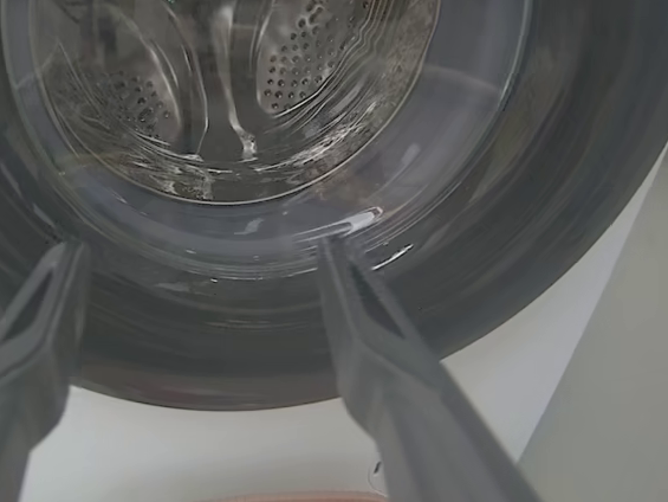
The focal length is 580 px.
How distant is the door at column 201, row 250 from the spot at pixel column 355, row 478?
A) 30.3cm B) 13.8cm
A) 30.3cm
The spot at pixel column 211, row 314 to the spot at pixel column 592, row 192, how far?
A) 39.2cm B) 17.2cm C) 59.1cm D) 26.0cm
D) 26.0cm
What is the distance between the camera and the door at column 201, row 250?
A) 87.1cm B) 39.9cm
B) 39.9cm
The spot at pixel column 426, row 152: how much farther than the spot at pixel column 125, row 152?
A) 3.3cm B) 6.3cm
B) 6.3cm
Estimate depth: the spot at pixel column 355, row 478.
A) 57.9cm B) 12.5cm C) 26.9cm D) 124.6cm
A) 57.9cm
